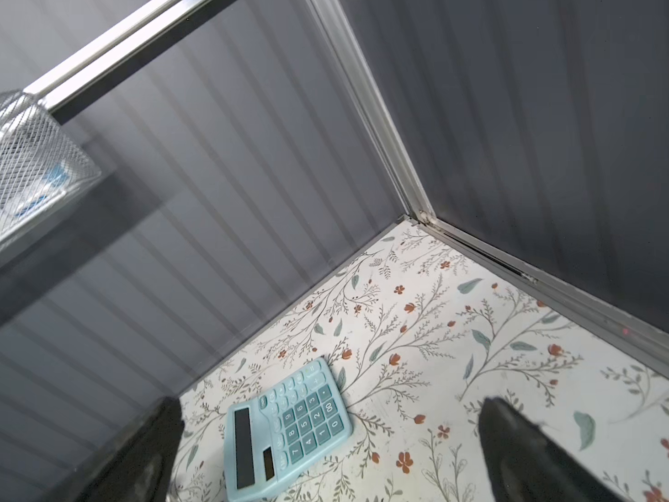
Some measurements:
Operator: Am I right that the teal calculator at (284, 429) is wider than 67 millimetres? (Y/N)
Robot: Y
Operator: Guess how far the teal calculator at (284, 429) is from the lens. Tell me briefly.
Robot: Relative to the camera, the teal calculator at (284, 429) sits at a depth of 36.8 centimetres.
